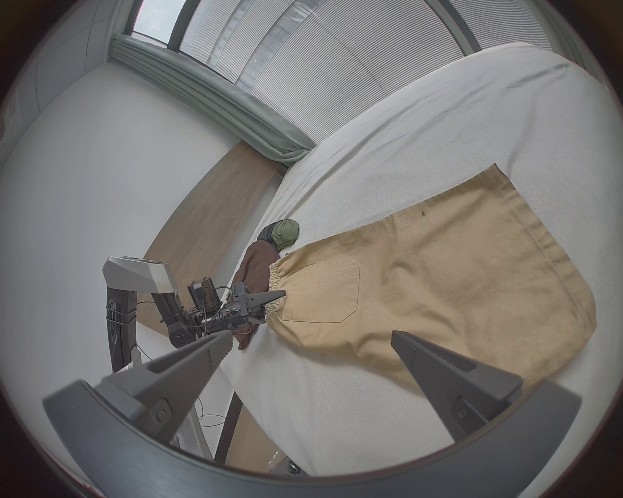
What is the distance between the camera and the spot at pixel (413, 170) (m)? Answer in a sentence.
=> The spot at pixel (413, 170) sits 0.298 meters from the camera.
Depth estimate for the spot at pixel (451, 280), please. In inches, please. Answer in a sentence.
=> From the viewpoint of this photo, the spot at pixel (451, 280) is 6.4 inches away.
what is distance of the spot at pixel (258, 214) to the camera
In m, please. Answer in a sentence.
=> Looking through the camera, the spot at pixel (258, 214) is about 1.151 meters away.
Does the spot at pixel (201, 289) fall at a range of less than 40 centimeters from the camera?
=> yes
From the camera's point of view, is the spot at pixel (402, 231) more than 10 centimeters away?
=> yes
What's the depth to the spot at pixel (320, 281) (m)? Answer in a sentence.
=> From the lens, the spot at pixel (320, 281) is about 0.304 meters away.
